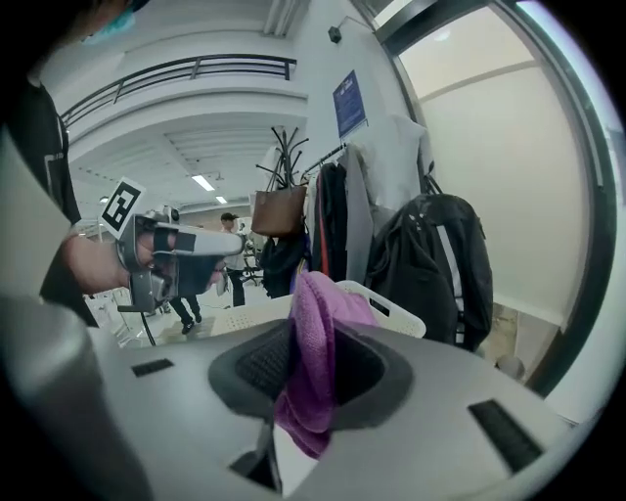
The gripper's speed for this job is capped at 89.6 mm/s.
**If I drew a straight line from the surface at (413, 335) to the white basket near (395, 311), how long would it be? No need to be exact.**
~6 centimetres.

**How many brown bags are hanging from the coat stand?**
There is one brown bag hanging there.

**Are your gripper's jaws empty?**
No, they hold a cloth.

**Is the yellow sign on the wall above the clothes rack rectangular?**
The sign on the wall is rectangular, but it is blue rather than yellow.

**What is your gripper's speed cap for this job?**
89.6 mm/s

